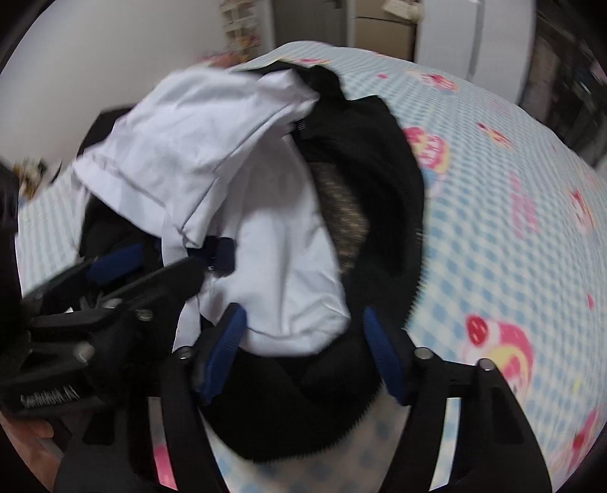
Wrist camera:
Please estimate how far the white garment at pixel (288,247) lies from the black jacket at pixel (360,152). Use centimetres. Roughly is fine. Digits only.
Answer:
12
What is the true 3D distance from the spot at (321,298) to the spot at (350,113) (centimetres)? Roughly is fine. Digits only.
Answer:
29
What's the camera's distance to the white garment at pixel (288,247) (centimetres)? Roughly is fine. Digits only.
Answer:
15
